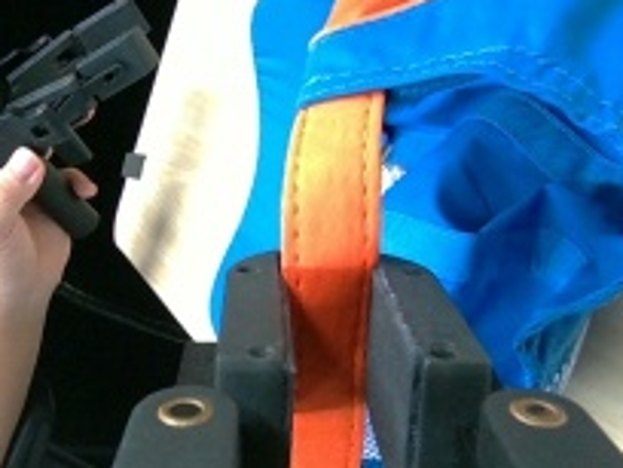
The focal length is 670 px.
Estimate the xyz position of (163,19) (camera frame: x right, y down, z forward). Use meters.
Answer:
(-0.275, -0.393, 1.228)

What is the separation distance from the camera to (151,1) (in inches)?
47.65

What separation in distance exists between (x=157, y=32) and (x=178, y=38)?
76.6 cm

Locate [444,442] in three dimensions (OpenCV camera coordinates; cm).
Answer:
(1.5, 2.4, 7.7)

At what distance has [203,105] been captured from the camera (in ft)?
1.45

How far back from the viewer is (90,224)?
0.44 m

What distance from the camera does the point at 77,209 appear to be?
0.43 metres

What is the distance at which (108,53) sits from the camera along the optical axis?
35.0 cm

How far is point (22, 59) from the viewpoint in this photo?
0.40 m

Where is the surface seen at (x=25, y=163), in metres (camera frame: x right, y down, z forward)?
(-0.157, -0.038, 0.356)

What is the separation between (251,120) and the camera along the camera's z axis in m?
0.38

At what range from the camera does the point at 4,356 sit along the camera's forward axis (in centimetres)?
42.8

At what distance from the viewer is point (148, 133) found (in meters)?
0.53
